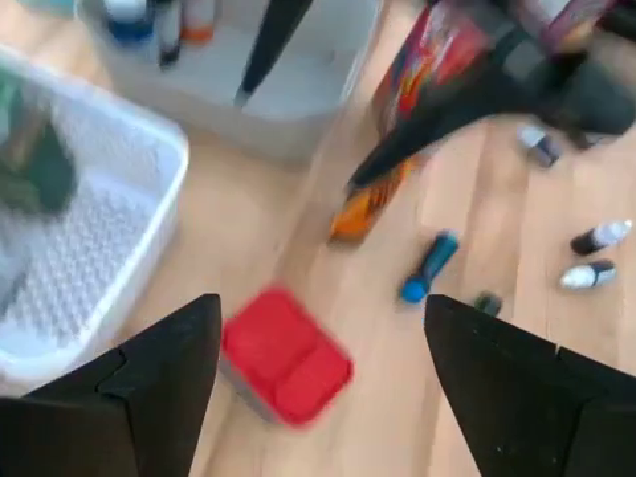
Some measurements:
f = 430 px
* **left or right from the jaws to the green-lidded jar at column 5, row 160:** Left.
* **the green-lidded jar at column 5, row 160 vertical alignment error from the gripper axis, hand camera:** Up by 2.0 cm.
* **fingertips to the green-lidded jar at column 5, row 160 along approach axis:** 12.5 cm.
